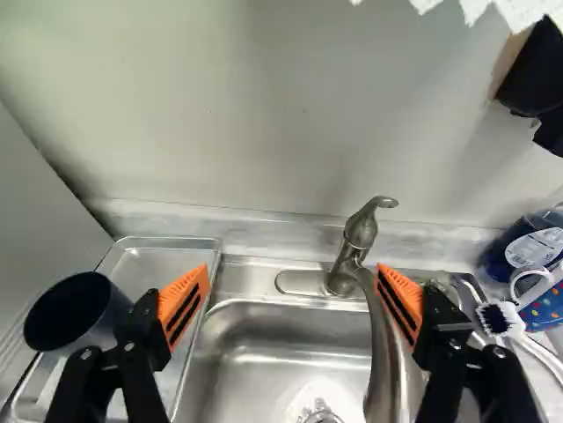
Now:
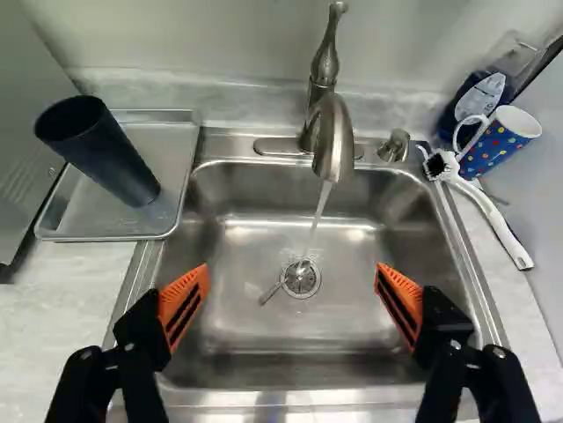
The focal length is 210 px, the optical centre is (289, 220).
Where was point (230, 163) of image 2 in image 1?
[247, 302]
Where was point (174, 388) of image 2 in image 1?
out of view
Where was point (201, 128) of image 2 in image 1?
[221, 257]
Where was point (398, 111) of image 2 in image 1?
[436, 245]
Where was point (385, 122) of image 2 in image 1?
[421, 253]
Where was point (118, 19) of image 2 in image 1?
[151, 166]
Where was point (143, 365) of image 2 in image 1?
on the gripper
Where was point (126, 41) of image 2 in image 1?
[157, 182]
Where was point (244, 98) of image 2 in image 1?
[268, 230]
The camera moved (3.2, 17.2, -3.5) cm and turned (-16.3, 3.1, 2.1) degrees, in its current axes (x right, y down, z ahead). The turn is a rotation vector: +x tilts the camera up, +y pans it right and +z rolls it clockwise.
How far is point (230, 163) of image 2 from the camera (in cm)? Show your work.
Same point in image 1: (247, 302)
Lens distortion: small
Corrected for the turn = (247, 302) rotated by (16.3, -3.1, -2.1) degrees = (240, 241)
Shift in y = 241 - 163 = 78 px
Pixels from centre = 241 - 220 = 21 px
Depth = (focal length * move down - pixels from centre * move ahead) / shift = (210 * 17.2 - 21 * (-3.5)) / 78 = (3612 - (-73.5)) / 78 = 3685.5 / 78 = 47.2 cm
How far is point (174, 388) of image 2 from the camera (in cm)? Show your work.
Same point in image 1: out of view, so can't triangulate
Depth ≈ 28.2 cm
